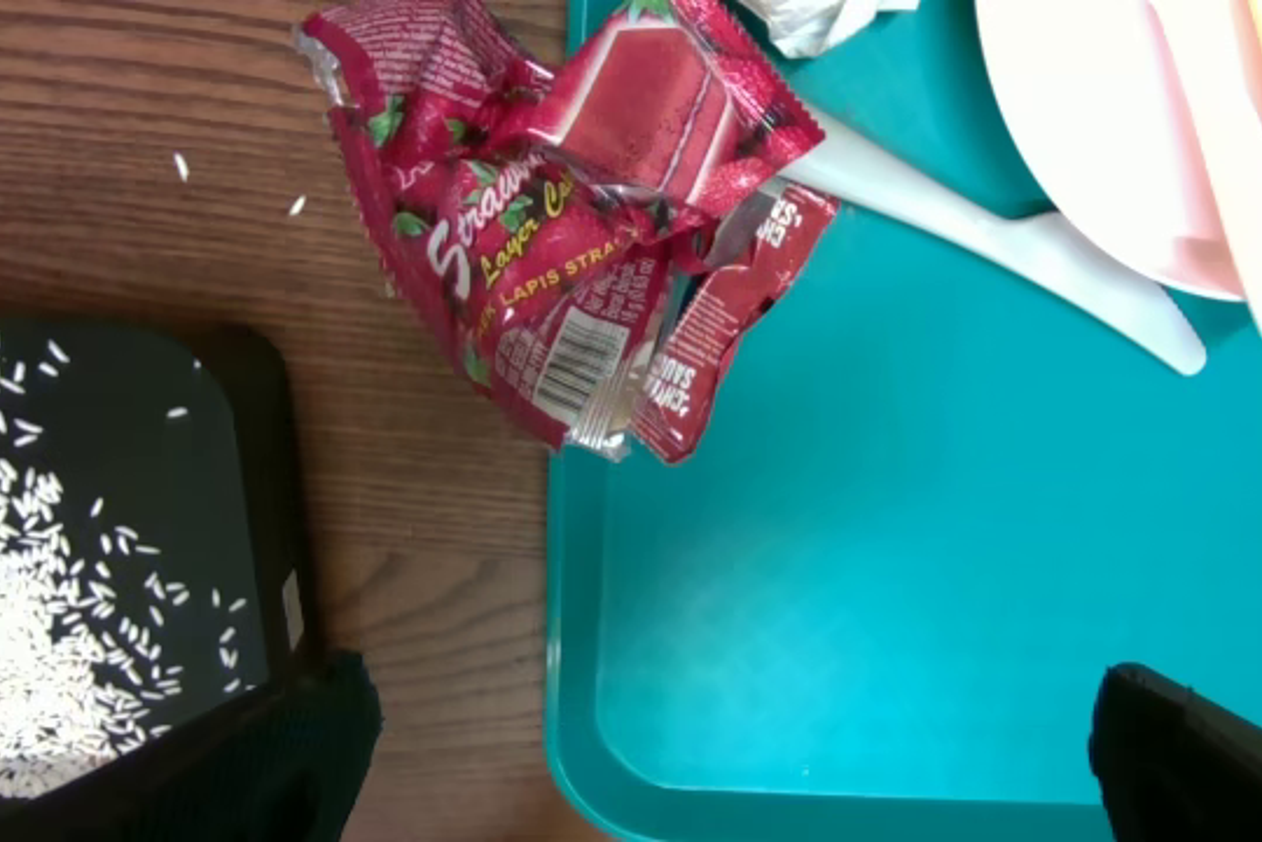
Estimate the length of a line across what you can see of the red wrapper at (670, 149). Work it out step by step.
Real size ≈ 4.9 cm
Endpoints: (587, 44), (720, 213)
Size in the image = sqrt((720 - 587)^2 + (213 - 44)^2) = 215 px
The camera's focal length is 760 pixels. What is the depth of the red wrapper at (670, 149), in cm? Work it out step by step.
Distance = focal length * real size / size in the image = 760 * 4.9 / 215 = 17.3 cm
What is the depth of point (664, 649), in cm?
26.0
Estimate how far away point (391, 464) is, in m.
0.24
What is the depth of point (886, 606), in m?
0.26
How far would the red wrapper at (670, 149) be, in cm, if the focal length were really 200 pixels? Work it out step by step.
Distance = focal length * real size / size in the image = 200 * 4.9 / 215 = 4.6 cm
